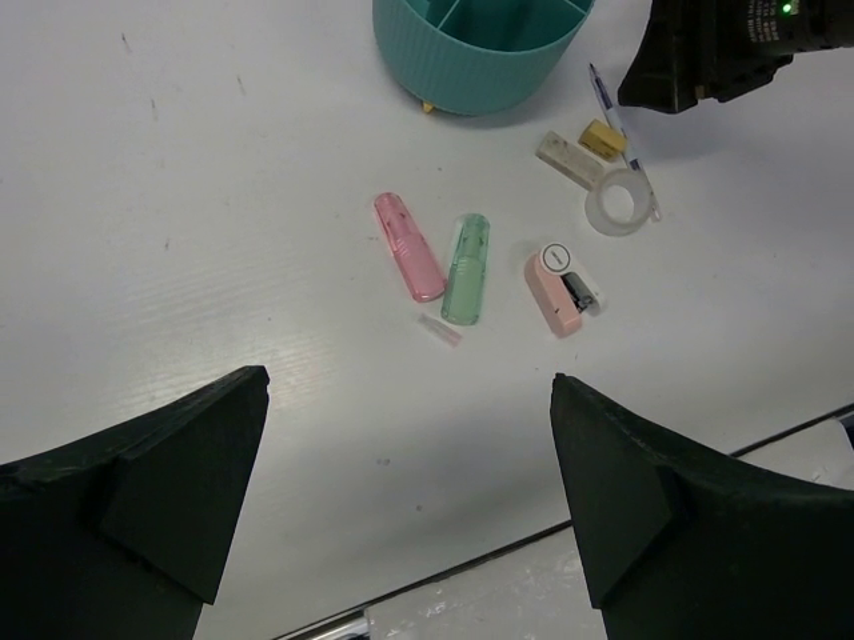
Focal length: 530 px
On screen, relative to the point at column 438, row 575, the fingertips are higher.
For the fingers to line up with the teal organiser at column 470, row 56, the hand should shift 31 millimeters right.
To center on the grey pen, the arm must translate right.
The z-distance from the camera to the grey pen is 440 millimeters.
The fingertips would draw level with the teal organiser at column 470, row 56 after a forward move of 256 millimeters.
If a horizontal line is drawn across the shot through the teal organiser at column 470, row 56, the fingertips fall below it.
